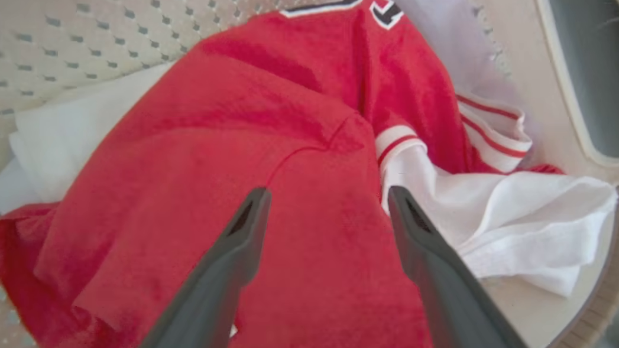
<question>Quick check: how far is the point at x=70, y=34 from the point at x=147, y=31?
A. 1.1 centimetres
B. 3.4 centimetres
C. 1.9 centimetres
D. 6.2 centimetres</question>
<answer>B. 3.4 centimetres</answer>
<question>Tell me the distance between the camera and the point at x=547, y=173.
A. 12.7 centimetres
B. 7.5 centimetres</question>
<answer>A. 12.7 centimetres</answer>
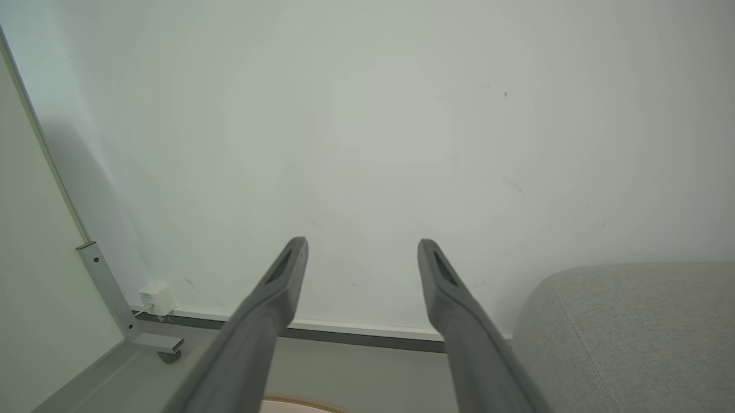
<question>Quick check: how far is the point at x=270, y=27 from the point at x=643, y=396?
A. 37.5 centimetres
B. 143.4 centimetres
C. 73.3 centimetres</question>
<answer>C. 73.3 centimetres</answer>
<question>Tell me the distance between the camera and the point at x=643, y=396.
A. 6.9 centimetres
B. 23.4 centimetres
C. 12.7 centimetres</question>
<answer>B. 23.4 centimetres</answer>
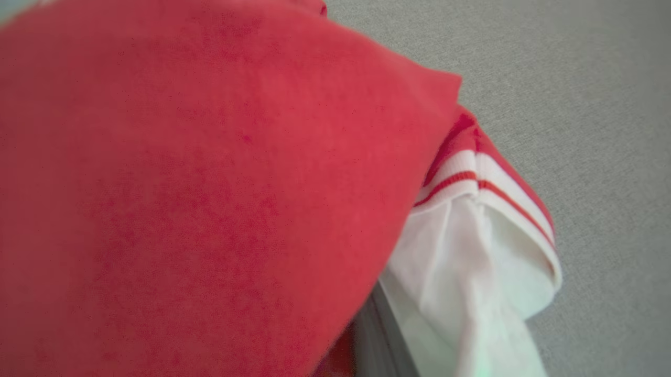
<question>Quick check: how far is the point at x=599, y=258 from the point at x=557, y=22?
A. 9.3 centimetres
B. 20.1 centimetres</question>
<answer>B. 20.1 centimetres</answer>
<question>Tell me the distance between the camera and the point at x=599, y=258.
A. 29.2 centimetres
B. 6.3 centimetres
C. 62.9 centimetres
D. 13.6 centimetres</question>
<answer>D. 13.6 centimetres</answer>
